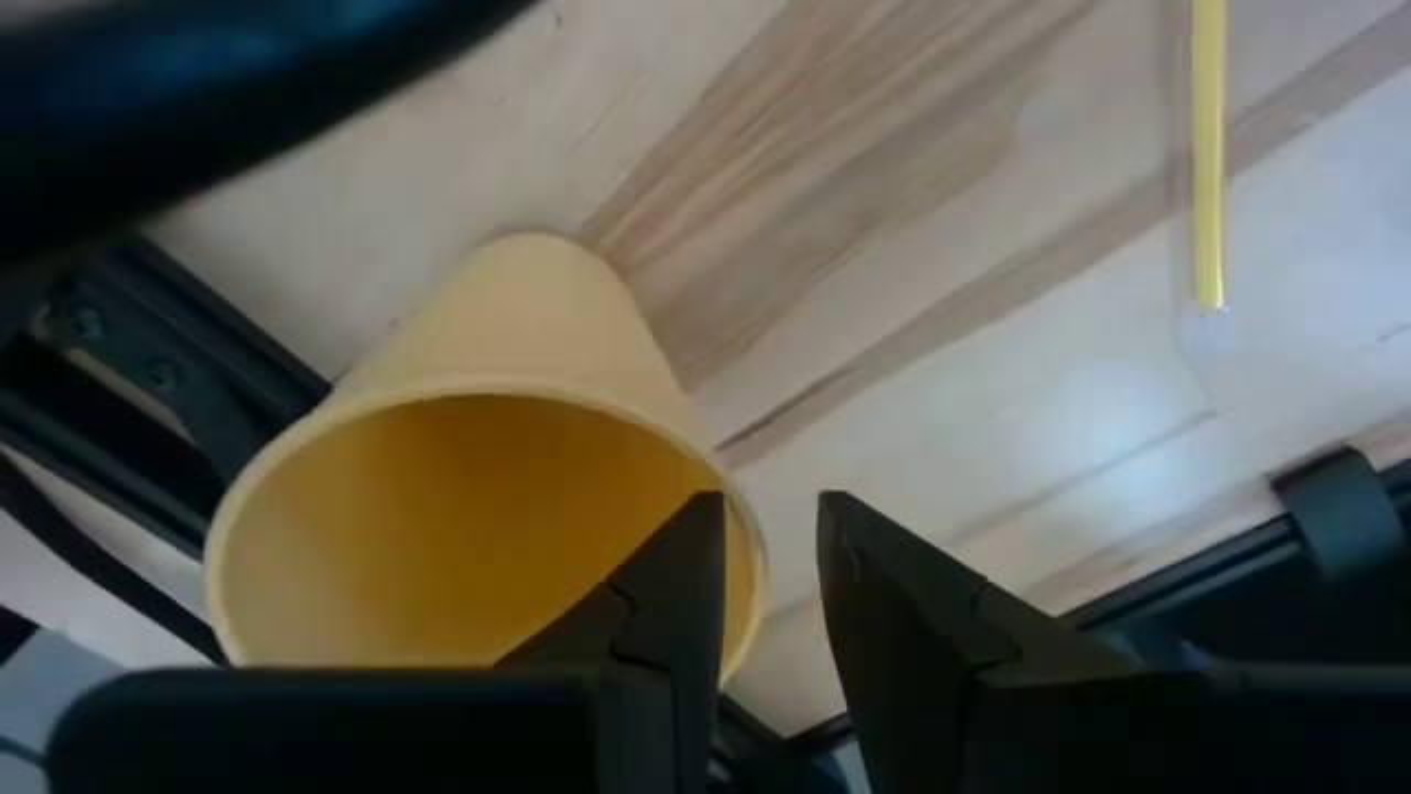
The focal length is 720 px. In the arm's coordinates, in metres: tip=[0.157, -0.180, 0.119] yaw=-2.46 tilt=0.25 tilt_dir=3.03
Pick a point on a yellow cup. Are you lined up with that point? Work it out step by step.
Yellow cup: at (437, 510)
Spot straight below the gripper: (683, 292)
Offset right in the picture ≈ -0.059 m
Offset up in the picture ≈ -0.020 m
Picture right, in the arm's axes = (cos(yaw), sin(yaw)) = (cos(-2.46), sin(-2.46)) = (-0.777, -0.630)
Picture up, in the arm's axes = (-sin(yaw), cos(yaw)) = (0.630, -0.777)
Move = offset right × picture right + offset up × picture up = -0.059 × (-0.777, -0.630) + (-0.020) × (0.630, -0.777) = (0.033, 0.053) m
Target = tip + move = (0.157, -0.180) + (0.033, 0.053) = (0.190, -0.127) m
Length of the move = √(0.033² + 0.053²) = 0.062 m
Lined up (within 0.02 m)? 0.062 ≥ 0.02, so no
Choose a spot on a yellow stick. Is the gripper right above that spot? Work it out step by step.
Yellow stick: at (1213, 245)
Spot straight below the gripper: (683, 292)
Offset right in the picture ≈ 0.139 m
Offset up in the picture ≈ 0.013 m
Picture right, in the arm's axes = (cos(yaw), sin(yaw)) = (cos(-2.46), sin(-2.46)) = (-0.777, -0.630)
Picture up, in the arm's axes = (-sin(yaw), cos(yaw)) = (0.630, -0.777)
Move = offset right × picture right + offset up × picture up = 0.139 × (-0.777, -0.630) + 0.013 × (0.630, -0.777) = (-0.100, -0.098) m
Target = tip + move = (0.157, -0.180) + (-0.100, -0.098) = (0.057, -0.278) m
Length of the move = √((-0.100)² + (-0.098)²) = 0.140 m
Lined up (within 0.02 m)? 0.140 ≥ 0.02, so no
